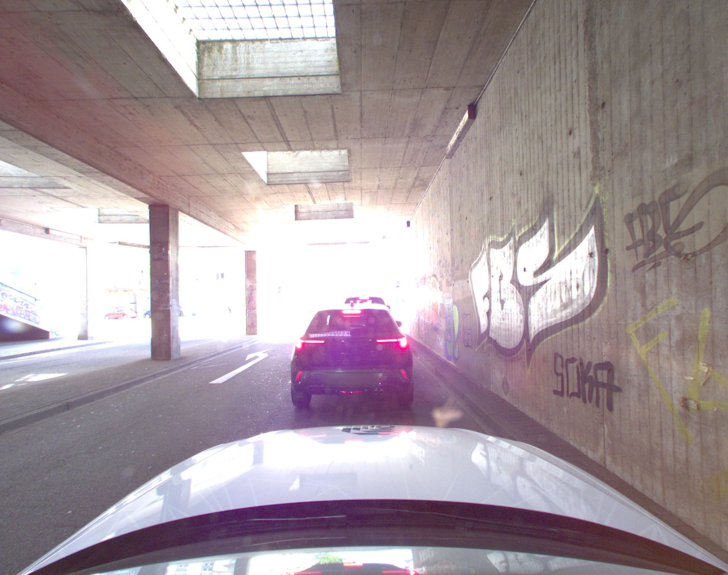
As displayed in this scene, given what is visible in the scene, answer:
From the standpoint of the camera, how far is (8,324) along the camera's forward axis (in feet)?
47.7

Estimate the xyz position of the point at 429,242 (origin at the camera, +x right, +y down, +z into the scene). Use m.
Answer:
(1.96, -1.31, 9.81)

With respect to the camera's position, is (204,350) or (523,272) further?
(204,350)

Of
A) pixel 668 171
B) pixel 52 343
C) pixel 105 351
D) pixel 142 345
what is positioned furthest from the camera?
pixel 52 343

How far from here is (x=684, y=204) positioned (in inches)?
81.6

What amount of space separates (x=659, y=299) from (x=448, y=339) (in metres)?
5.60

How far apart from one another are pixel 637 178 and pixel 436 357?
6.48m

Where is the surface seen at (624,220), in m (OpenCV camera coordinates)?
(2.00, -0.50, 2.52)

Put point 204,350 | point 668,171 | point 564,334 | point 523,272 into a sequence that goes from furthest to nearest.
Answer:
point 204,350 → point 523,272 → point 564,334 → point 668,171

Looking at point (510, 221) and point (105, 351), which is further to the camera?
point (105, 351)

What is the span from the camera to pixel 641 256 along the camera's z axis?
239 cm

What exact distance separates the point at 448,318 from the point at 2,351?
1578 centimetres

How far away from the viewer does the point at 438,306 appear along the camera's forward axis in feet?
28.8

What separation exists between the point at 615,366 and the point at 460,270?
14.1 feet

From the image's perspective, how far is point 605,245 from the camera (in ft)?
8.99

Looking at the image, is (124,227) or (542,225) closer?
(542,225)

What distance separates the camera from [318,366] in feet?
14.6

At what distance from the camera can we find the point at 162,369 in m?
7.27

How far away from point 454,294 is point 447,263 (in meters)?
0.90

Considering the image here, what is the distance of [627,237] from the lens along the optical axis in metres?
2.54

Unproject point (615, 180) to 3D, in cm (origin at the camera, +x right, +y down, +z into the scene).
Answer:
(202, -84, 265)

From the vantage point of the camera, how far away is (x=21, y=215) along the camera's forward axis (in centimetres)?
1169

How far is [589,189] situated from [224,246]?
1778 centimetres
